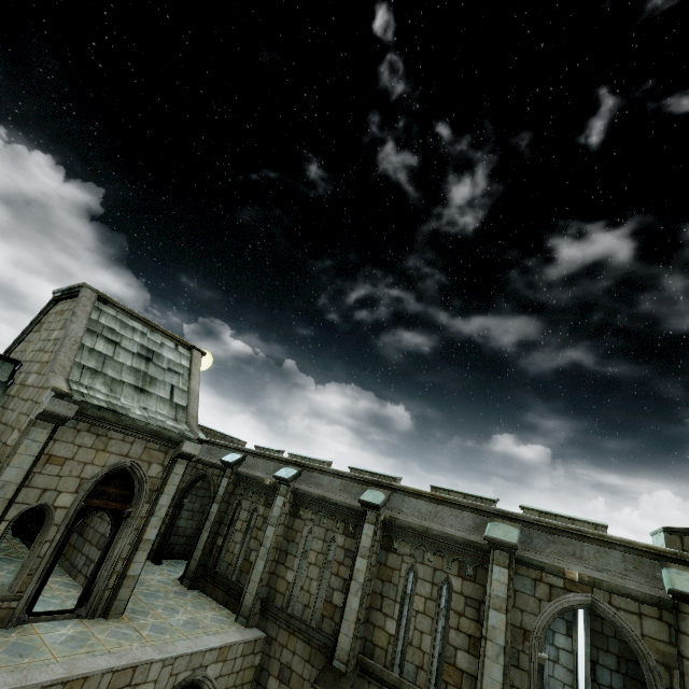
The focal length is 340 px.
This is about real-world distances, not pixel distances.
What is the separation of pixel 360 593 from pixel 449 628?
96.3 inches

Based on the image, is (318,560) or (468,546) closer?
(468,546)

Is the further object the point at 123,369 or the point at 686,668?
the point at 123,369

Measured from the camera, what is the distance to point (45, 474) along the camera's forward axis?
8148 millimetres

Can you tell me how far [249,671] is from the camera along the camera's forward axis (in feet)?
33.7

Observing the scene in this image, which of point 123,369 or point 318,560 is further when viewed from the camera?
point 318,560

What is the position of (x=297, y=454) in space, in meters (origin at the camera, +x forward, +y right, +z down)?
(17.30, -2.35, 5.54)

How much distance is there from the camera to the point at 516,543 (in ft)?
27.0

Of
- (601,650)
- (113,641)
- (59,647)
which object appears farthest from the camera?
(601,650)

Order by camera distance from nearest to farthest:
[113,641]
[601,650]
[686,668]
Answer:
[686,668], [113,641], [601,650]

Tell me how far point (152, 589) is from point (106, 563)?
349 centimetres

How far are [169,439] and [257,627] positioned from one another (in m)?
6.74

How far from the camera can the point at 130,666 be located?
7.54 m

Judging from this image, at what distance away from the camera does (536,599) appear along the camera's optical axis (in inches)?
315

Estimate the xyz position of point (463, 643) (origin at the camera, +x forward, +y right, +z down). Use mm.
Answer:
(8445, 2916, 7324)

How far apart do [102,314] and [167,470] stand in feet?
17.4

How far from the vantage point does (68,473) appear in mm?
8516

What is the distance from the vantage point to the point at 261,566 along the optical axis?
11656 mm

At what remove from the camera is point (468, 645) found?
27.5ft

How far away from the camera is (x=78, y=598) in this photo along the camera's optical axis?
9.74 meters

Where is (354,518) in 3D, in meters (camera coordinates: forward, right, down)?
(11.17, 0.33, 5.64)

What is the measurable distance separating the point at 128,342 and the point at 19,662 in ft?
25.3

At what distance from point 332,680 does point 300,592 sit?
8.16 ft
